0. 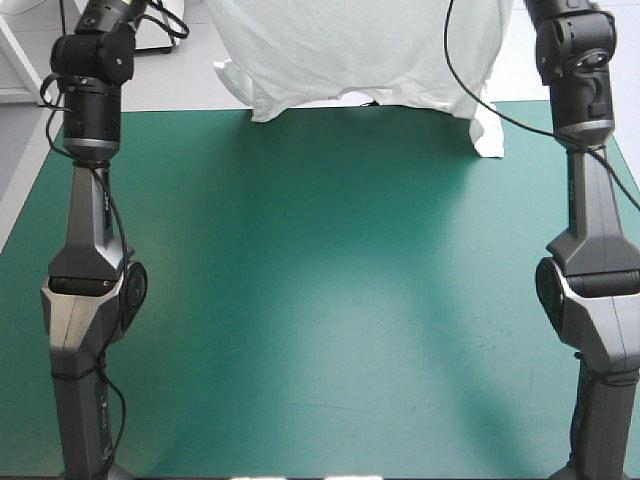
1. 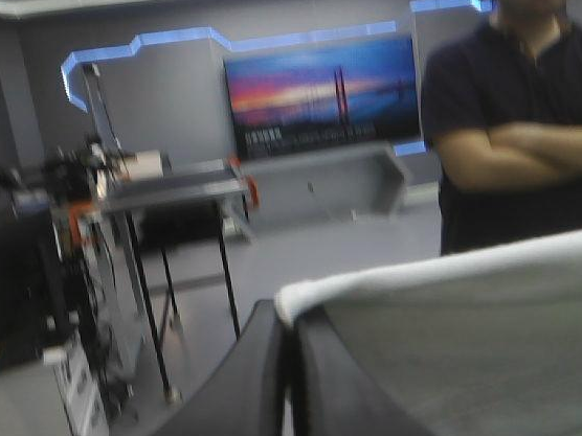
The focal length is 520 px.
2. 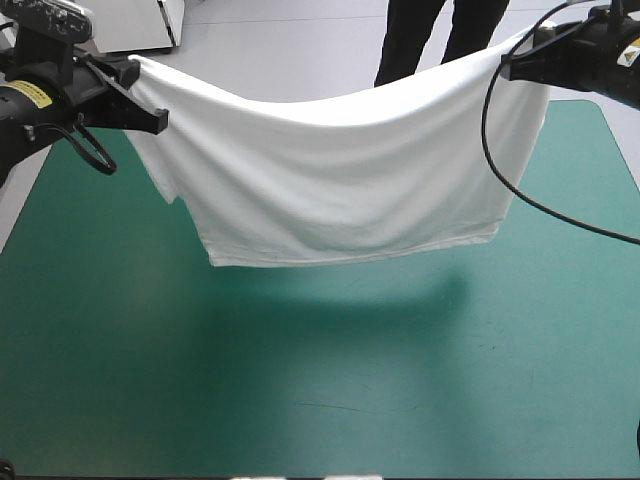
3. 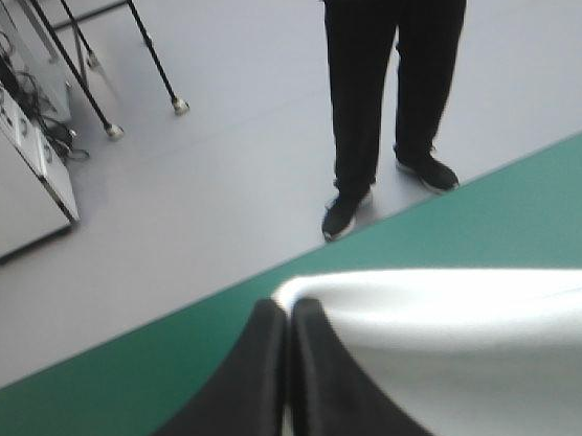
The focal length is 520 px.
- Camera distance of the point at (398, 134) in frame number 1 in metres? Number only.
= 5.29
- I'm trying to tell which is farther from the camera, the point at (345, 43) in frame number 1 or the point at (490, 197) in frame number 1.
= point at (345, 43) in frame number 1
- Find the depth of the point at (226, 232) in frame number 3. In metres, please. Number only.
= 1.99
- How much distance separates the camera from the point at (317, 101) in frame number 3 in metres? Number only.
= 2.44
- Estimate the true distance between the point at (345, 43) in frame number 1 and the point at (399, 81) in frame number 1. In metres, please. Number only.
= 0.67
